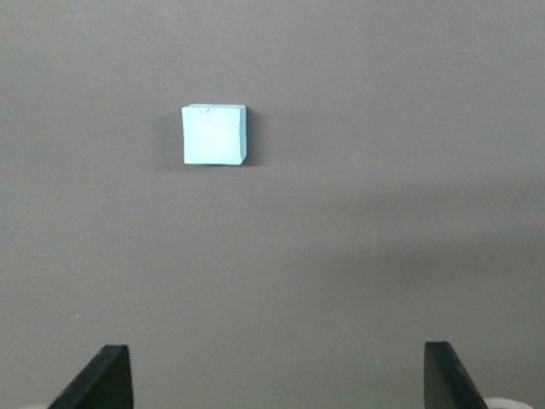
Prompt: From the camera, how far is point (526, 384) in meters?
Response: Approximately 0.653 m.

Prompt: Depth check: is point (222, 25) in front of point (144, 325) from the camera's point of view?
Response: Yes.

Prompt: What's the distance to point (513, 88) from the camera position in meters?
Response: Roughly 0.556 m.

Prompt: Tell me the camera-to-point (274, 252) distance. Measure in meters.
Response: About 0.622 m.

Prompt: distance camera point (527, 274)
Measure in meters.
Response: 0.613 m from the camera.

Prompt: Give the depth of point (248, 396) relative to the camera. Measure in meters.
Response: Maybe 0.676 m.

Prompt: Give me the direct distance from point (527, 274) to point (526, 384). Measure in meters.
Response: About 0.159 m, straight-line.

